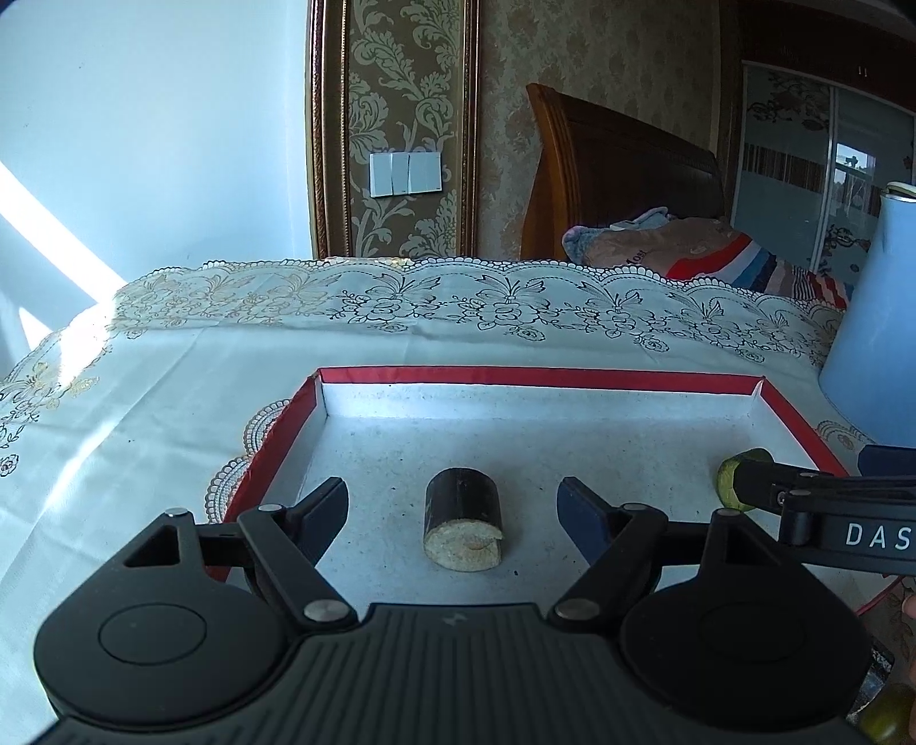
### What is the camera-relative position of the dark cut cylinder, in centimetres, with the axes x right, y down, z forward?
[0.4, 5.4, 15.9]

